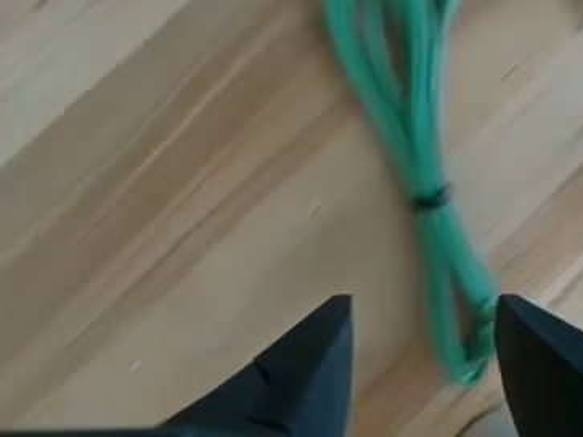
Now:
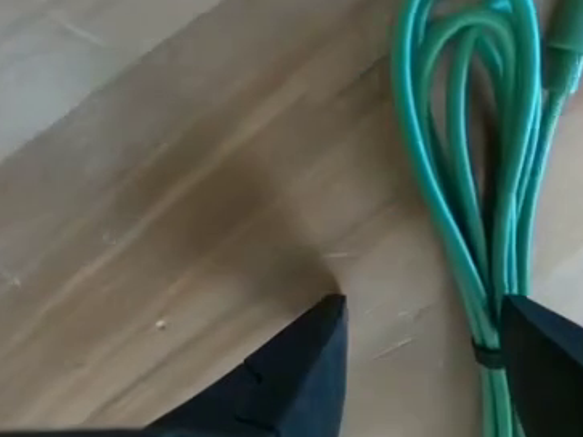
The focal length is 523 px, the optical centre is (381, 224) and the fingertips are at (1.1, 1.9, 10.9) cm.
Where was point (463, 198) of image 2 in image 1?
[390, 93]
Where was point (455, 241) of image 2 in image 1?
[387, 122]
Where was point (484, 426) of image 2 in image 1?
[423, 255]
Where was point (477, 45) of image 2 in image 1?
out of view
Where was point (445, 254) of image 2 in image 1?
[380, 139]
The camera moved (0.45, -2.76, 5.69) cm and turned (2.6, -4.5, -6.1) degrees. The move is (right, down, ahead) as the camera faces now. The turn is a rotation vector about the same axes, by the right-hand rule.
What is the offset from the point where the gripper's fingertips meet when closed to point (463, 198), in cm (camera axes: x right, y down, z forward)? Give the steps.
In image 1: (390, 93)
Lens distortion: small
Corrected for the turn = (390, 93) rotated by (-2.6, 4.5, 6.1) degrees = (443, 121)
Parallax in y = 121 - 198 = -77 px
Pixels from centre = 121 - 224 = -103 px
Depth = (focal length * move down - pixels from centre * move ahead) / parallax = (523 * (-2.76) - (-103) * 5.69) / (-77) = (-1443.48 - (-586.07)) / (-77) = -857.41 / (-77) = 11.1 cm
Right of the camera = (x - centre x) * depth / focal length = (463 - 381) * 11.1 / 523 = 1.7 cm
Down from the camera = (y - centre y) * depth / focal length = (198 - 224) * 11.1 / 523 = -0.6 cm
Offset = (right, down, depth) - fingertips = (1.7, -0.6, 11.1) - (1.1, 1.9, 10.9) = (0.6, -2.5, 0.2) cm
Between the fingers? no
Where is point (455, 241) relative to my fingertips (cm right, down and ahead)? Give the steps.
In image 1: (387, 122)
Lens distortion: small
Corrected for the turn = (387, 122) rotated by (-2.6, 4.5, 6.1) degrees = (437, 149)
Parallax in y = 149 - 241 = -92 px
Pixels from centre = 149 - 224 = -75 px
Depth = (focal length * move down - pixels from centre * move ahead) / parallax = (523 * (-2.76) - (-75) * 5.69) / (-92) = (-1443.48 - (-426.75)) / (-92) = -1016.73 / (-92) = 11.1 cm
Right of the camera = (x - centre x) * depth / focal length = (455 - 381) * 11.1 / 523 = 1.6 cm
Down from the camera = (y - centre y) * depth / focal length = (241 - 224) * 11.1 / 523 = 0.4 cm
Offset = (right, down, depth) - fingertips = (1.6, 0.4, 11.1) - (1.1, 1.9, 10.9) = (0.5, -1.5, 0.2) cm
Between the fingers? maybe
